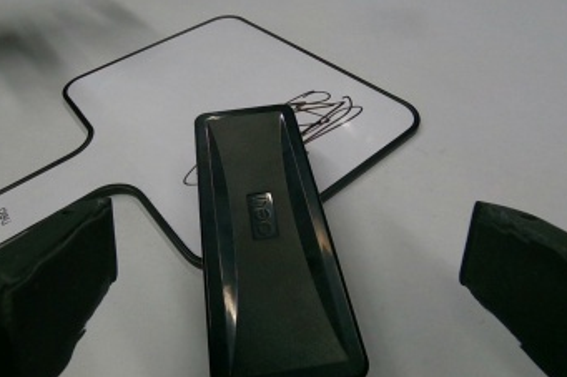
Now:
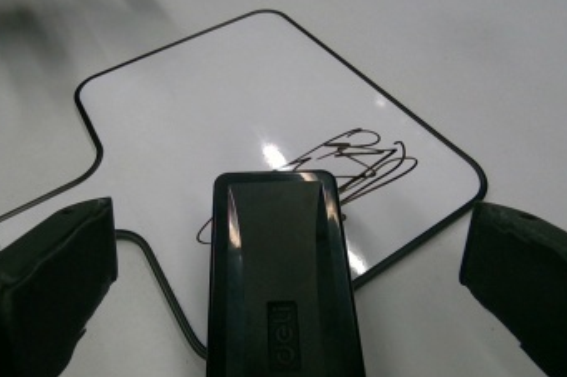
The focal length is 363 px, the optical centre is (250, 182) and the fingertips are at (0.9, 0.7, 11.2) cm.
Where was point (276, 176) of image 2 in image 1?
[245, 112]
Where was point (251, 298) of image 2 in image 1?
[234, 193]
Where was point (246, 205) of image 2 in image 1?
[222, 134]
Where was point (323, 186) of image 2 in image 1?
[283, 114]
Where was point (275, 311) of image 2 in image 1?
[254, 199]
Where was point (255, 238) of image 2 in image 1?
[232, 156]
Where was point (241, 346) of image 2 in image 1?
[231, 234]
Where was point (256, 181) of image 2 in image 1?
[228, 116]
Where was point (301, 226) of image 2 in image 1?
[269, 143]
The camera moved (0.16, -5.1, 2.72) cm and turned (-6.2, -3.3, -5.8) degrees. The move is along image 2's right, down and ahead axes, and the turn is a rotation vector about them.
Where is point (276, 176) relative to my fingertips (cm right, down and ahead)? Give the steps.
Same point in image 1: (245, 112)
Lens distortion: small
Corrected for the turn = (245, 112) rotated by (6.2, 3.3, 5.8) degrees = (275, 71)
Shift in y = 71 − 176 = -105 px
Pixels from centre = 71 − 182 = -111 px
Depth = (focal length × move down − pixels from centre × move ahead) ÷ shift = (363 × (-5.1) − (-111) × 2.72) ÷ (-105) = (-1851.3 − (-301.92)) ÷ (-105) = -1549.38 ÷ (-105) = 14.8 cm
Right of the camera = (x − centre x) × depth ÷ focal length = (276 − 250) × 14.8 ÷ 363 = 1.1 cm
Down from the camera = (y − centre y) × depth ÷ focal length = (176 − 182) × 14.8 ÷ 363 = -0.2 cm
From the fingertips = (right, down, depth) − fingertips = (1.1, -0.2, 14.8) − (0.9, 0.7, 11.2) = (0.2, -0.9, 3.6) cm
Between the fingers? no
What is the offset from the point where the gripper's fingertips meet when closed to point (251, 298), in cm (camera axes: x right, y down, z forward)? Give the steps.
Same point in image 1: (234, 193)
Lens distortion: small
Corrected for the turn = (234, 193) rotated by (6.2, 3.3, 5.8) degrees = (256, 153)
Shift in y = 153 − 298 = -145 px
Pixels from centre = 153 − 182 = -29 px
Depth = (focal length × move down − pixels from centre × move ahead) ÷ shift = (363 × (-5.1) − (-29) × 2.72) ÷ (-145) = (-1851.3 − (-78.88)) ÷ (-145) = -1772.42 ÷ (-145) = 12.2 cm
Right of the camera = (x − centre x) × depth ÷ focal length = (251 − 250) × 12.2 ÷ 363 = 0.0 cm
Down from the camera = (y − centre y) × depth ÷ focal length = (298 − 182) × 12.2 ÷ 363 = 3.9 cm
From the fingertips = (right, down, depth) − fingertips = (0.0, 3.9, 12.2) − (0.9, 0.7, 11.2) = (-0.9, 3.2, 1.0) cm
Between the fingers? no
